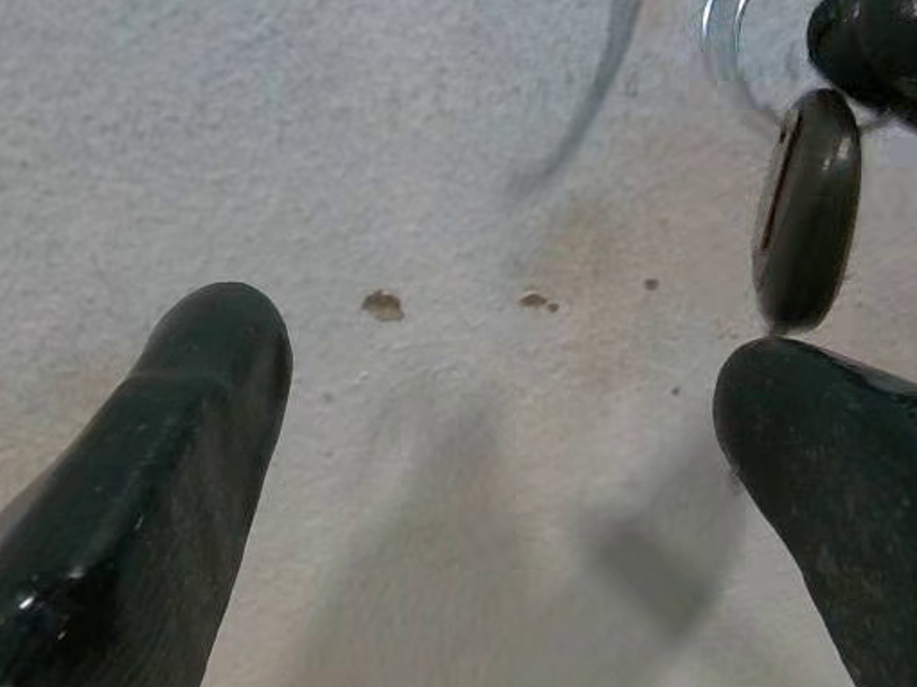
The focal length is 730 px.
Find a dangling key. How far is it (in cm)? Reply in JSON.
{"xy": [808, 213], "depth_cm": 10.7}
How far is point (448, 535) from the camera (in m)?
0.20
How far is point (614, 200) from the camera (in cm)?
16.1
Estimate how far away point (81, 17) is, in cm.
11.9
